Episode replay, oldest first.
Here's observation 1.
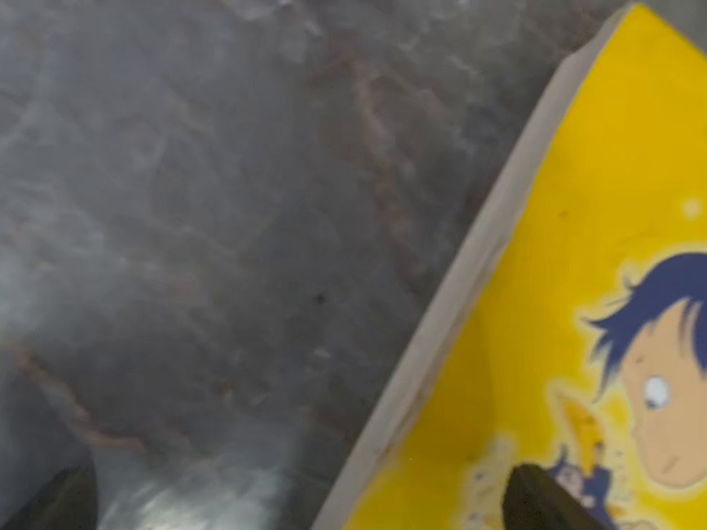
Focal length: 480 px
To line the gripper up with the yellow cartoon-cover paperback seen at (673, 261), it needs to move 9 cm to the right.
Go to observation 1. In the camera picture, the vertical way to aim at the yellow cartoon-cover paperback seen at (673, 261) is up.
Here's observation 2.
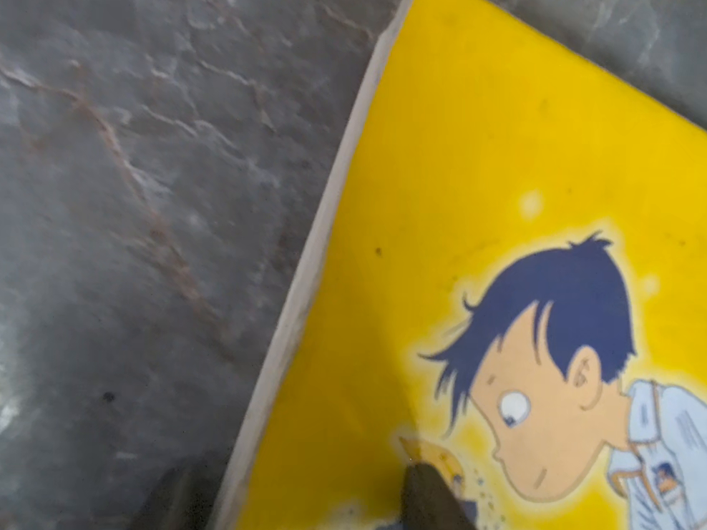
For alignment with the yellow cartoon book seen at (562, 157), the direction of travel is right.
